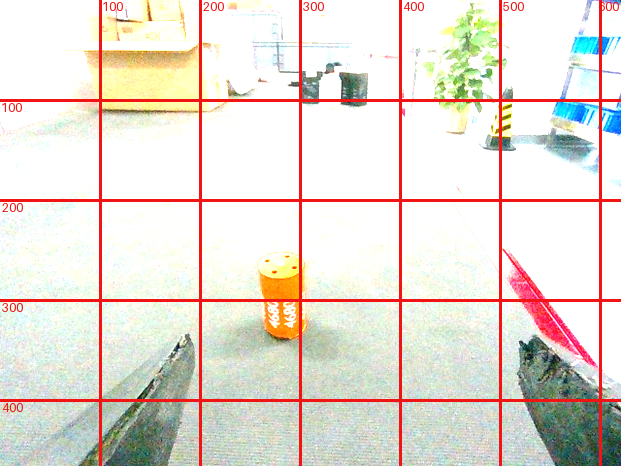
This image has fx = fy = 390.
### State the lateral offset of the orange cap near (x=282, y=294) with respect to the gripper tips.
left 4.4cm

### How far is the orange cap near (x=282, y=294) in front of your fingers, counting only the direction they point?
~21.6cm

